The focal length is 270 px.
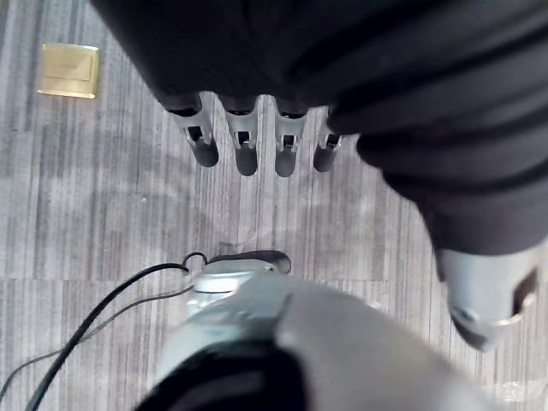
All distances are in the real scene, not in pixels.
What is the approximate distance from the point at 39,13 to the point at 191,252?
1.777 ft

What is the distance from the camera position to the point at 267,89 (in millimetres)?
77

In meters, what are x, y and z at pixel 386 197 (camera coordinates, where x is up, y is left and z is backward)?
(0.052, -0.233, -0.581)

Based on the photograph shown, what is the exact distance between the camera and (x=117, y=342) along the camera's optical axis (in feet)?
1.77

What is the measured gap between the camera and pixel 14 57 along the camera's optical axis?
0.49m

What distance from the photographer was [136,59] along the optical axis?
77 mm

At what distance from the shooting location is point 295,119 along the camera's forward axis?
5.65 inches

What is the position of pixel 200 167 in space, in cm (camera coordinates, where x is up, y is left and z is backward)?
(10.9, 15.9, -53.8)

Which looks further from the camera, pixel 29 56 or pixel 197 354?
pixel 29 56

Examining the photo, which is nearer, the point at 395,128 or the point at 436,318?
the point at 395,128

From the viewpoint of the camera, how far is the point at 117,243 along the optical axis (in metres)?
0.53

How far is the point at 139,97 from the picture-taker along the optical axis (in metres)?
0.52

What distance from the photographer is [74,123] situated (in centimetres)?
51.1

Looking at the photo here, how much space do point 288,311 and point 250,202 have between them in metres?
0.33

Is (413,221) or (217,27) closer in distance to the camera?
(217,27)

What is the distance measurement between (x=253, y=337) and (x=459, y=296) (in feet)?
0.54

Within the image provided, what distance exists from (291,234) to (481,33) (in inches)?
20.47

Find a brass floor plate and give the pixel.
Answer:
(69,71)
